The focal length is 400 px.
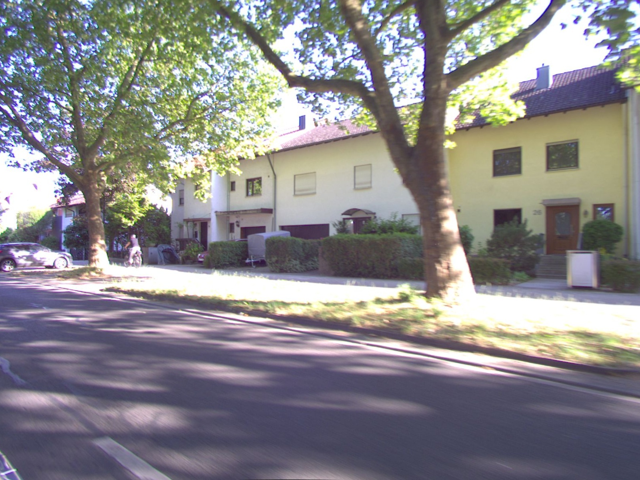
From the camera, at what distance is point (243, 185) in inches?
1082

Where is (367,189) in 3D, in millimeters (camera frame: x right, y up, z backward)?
(2530, 2637, -21746)

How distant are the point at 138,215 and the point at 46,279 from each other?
1028 centimetres

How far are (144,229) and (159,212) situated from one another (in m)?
1.59

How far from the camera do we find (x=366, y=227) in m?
19.4

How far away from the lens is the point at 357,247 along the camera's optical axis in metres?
15.9

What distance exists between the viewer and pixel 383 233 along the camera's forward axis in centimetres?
1864

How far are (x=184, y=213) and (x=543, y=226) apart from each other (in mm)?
24649

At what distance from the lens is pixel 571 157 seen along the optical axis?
17627 millimetres

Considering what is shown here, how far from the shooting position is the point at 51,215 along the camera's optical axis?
44261mm

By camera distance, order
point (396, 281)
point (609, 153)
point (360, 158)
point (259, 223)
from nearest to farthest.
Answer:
1. point (396, 281)
2. point (609, 153)
3. point (360, 158)
4. point (259, 223)

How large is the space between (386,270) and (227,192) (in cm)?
1643

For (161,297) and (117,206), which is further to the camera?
(117,206)

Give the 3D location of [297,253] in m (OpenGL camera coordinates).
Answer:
(-1.08, -0.62, -18.43)

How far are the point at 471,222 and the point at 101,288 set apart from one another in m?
16.3

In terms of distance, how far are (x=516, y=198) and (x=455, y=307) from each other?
13598 millimetres

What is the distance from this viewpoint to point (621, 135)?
54.3 feet

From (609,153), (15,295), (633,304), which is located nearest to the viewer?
(633,304)

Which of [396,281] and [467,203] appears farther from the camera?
[467,203]

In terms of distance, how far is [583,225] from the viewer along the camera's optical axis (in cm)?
1722

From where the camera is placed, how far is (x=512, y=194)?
18734 millimetres

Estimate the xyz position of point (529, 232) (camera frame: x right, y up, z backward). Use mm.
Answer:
(7439, 257, -14820)

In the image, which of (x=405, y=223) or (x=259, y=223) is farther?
(x=259, y=223)
